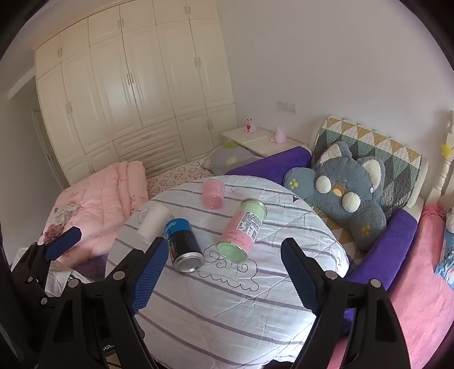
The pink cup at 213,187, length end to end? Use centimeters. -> 9.1
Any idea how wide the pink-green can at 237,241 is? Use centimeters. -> 6.3
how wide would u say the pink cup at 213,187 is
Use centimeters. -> 5.9
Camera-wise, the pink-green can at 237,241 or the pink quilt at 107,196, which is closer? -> pink-green can
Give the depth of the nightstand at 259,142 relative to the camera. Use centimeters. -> 149.2
